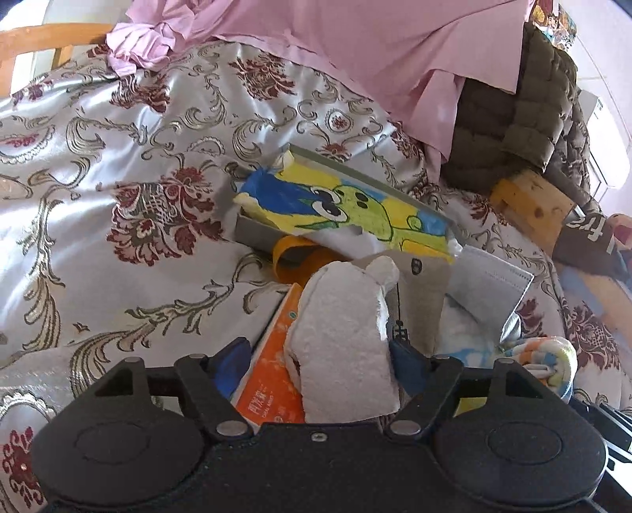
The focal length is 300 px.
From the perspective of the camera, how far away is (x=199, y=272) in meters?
0.25

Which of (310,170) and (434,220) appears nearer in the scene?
(310,170)

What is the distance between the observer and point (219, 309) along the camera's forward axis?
21.2 centimetres

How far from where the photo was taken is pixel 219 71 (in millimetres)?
475

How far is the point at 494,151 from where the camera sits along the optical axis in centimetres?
63.5

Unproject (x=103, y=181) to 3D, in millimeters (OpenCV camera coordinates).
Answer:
(-219, -93, 231)

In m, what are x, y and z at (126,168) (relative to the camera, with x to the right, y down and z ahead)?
(-0.229, -0.124, 0.280)

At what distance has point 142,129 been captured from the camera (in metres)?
0.33

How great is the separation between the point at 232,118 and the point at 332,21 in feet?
2.02

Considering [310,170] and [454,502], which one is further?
[310,170]

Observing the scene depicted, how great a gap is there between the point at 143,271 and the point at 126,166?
0.17 meters

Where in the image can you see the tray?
(252,232)

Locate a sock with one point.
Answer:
(339, 339)

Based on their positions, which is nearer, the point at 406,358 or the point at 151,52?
the point at 406,358

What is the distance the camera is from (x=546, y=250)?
0.50 m

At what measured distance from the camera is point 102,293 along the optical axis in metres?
0.17

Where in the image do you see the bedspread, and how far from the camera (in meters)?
[129, 165], 0.288 meters

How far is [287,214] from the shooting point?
0.38m

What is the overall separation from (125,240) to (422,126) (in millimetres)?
731

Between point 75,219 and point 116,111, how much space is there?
238 mm
